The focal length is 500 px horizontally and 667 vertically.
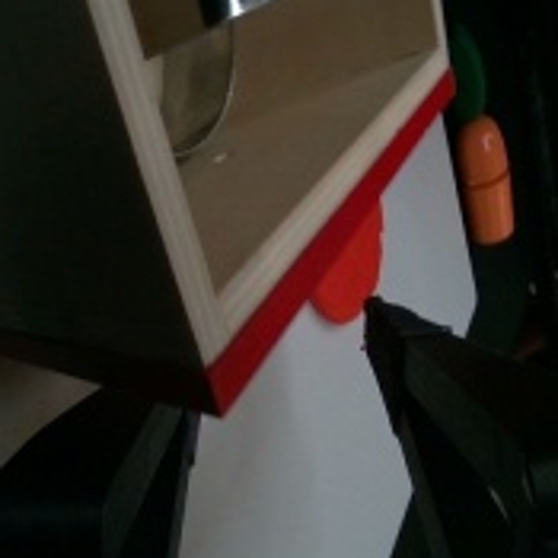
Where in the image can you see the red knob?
(352,272)

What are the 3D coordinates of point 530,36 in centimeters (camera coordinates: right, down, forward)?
(23.2, -16.7, 45.0)

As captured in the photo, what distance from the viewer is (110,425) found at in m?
0.090

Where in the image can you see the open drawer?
[285,129]

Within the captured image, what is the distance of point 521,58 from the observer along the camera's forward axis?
450 mm

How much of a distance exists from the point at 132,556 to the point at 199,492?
0.054 metres

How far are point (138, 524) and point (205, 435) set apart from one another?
0.053m

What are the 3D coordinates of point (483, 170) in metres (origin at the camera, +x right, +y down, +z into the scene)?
(0.129, -0.052, 0.314)

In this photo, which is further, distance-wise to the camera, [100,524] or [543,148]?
[543,148]

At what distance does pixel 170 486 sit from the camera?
4.52 inches

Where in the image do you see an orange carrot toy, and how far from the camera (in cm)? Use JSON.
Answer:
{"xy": [486, 170], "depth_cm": 31.3}

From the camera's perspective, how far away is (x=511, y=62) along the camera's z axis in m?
0.440

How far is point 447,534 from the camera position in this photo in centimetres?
10.7

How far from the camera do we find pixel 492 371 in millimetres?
96

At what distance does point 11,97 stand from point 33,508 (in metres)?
0.045

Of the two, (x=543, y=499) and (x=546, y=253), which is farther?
(x=546, y=253)

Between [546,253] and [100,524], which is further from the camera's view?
[546,253]

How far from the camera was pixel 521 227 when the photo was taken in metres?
0.449

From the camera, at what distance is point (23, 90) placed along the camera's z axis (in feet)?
0.232

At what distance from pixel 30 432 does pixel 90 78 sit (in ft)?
0.268
